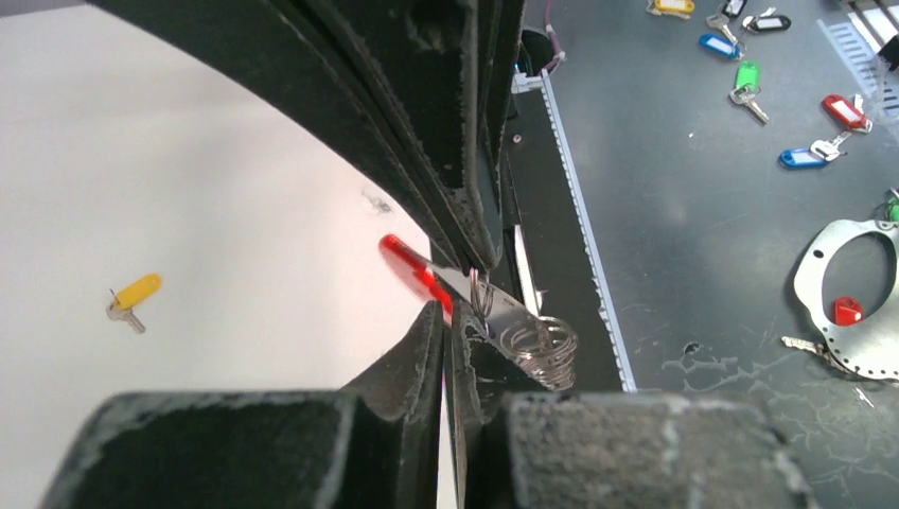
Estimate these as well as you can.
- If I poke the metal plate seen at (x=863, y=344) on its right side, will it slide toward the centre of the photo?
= yes
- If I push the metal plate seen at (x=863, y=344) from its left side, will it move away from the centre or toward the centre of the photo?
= away from the centre
